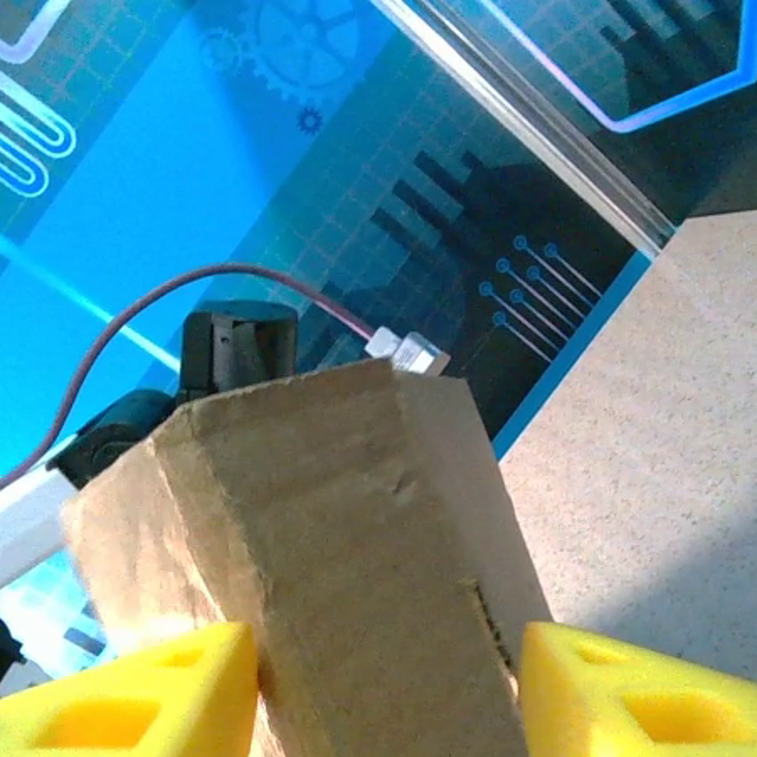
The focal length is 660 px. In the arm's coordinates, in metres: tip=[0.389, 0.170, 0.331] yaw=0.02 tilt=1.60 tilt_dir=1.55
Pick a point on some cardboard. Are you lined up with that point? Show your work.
Cardboard: pixel (328, 508)
Going straight down, the gripper lands: right of the picture
Gap right in the picture ≈ 0.004 m
Gap up in the picture ≈ 0.017 m
Picture right, in the arm's axes = (cos(yaw), sin(yaw)) = (cos(0.02), sin(0.02)) = (1.000, 0.020)
Picture up, in the arm's axes = (-sin(yaw), cos(yaw)) = (-0.020, 1.000)
Move = gap right · picture right + gap up · picture up = 0.004 · (1.000, 0.020) + 0.017 · (-0.020, 1.000) = (0.004, 0.017) m
Goal = tip + move = (0.389, 0.170) + (0.004, 0.017) = (0.393, 0.187) m
Length of the move = √(0.004² + 0.017²) = 0.017 m
Lined up (within 0.02 m)? 0.017 < 0.02, so yes
